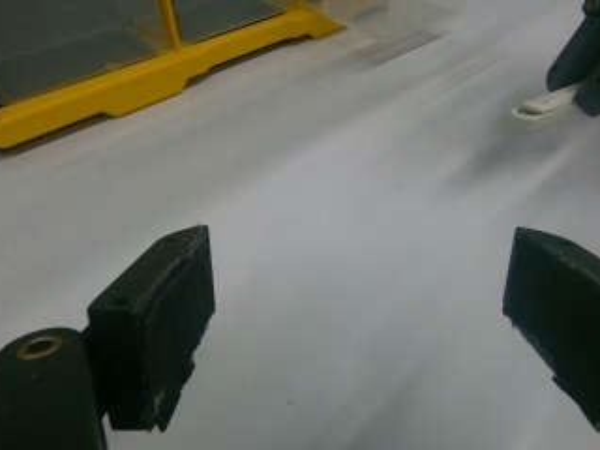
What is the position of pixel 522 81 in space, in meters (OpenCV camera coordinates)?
(0.180, -0.116, 0.317)

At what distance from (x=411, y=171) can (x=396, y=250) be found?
6.4 cm

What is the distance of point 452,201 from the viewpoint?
0.224 metres

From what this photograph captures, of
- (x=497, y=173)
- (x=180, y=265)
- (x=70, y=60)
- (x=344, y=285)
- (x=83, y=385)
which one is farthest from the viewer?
(x=70, y=60)

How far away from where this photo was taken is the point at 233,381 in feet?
0.520

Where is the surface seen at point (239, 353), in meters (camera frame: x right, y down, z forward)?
(-0.024, 0.052, 0.166)

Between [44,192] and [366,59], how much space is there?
0.850 ft

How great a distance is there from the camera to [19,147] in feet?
0.867

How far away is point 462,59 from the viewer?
1.123 ft

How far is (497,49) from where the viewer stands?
0.355 meters

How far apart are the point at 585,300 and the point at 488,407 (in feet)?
0.316

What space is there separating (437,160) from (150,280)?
8.47 inches

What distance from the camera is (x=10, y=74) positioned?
9.55 inches

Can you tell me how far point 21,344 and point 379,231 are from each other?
0.553ft

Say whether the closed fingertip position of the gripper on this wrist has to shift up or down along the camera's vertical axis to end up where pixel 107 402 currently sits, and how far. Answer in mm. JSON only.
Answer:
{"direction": "down", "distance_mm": 23}

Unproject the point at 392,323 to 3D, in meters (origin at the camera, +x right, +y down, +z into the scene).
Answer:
(0.040, 0.043, 0.174)

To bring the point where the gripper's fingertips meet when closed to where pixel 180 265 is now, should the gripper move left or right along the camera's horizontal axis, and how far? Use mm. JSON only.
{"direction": "left", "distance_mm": 40}

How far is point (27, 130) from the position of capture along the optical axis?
25.1cm

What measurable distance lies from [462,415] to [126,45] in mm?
293

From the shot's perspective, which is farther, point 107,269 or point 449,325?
point 107,269

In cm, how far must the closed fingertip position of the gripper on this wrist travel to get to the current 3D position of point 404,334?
7.6

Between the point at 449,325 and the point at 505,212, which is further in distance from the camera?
the point at 505,212

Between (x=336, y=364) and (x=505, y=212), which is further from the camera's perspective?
(x=505, y=212)

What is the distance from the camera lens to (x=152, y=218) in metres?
0.219

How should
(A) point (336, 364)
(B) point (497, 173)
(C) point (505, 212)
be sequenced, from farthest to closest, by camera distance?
1. (B) point (497, 173)
2. (C) point (505, 212)
3. (A) point (336, 364)

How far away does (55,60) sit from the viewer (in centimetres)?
25.6

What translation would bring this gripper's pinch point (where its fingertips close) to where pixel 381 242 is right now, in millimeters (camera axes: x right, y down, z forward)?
(25, 3, 93)
